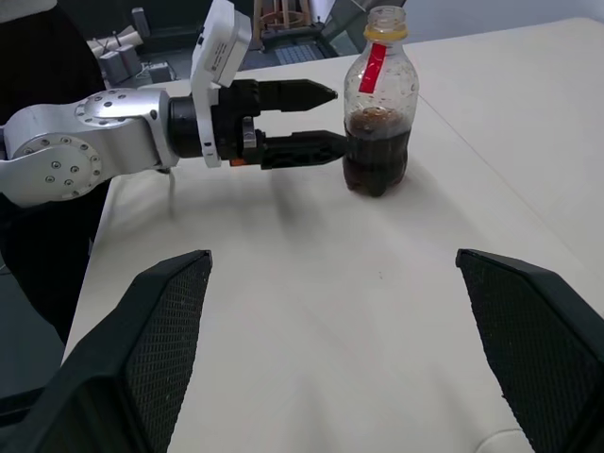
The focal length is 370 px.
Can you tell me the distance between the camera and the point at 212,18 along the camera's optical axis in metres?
0.24

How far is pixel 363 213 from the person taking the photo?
33.7 centimetres

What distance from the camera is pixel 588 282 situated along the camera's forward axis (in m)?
0.27

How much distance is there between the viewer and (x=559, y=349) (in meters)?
0.07

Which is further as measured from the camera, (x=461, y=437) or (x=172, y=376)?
(x=461, y=437)

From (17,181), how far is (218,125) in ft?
0.49

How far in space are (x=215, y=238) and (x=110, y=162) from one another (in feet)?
0.34

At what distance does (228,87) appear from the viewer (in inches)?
11.23

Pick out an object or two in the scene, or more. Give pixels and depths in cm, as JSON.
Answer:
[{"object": "bottle", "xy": [377, 113], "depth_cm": 30.3}]

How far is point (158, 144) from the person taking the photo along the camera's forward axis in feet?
0.95

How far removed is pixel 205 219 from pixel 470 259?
0.936ft

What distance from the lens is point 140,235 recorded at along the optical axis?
34.5 centimetres

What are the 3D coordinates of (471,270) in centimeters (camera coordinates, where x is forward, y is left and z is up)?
(9.8, -4.6, -1.1)

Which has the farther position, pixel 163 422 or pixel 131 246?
pixel 131 246

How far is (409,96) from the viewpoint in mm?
304

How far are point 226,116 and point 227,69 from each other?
0.122 ft

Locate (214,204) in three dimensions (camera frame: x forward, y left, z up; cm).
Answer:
(36.5, 8.1, 2.4)
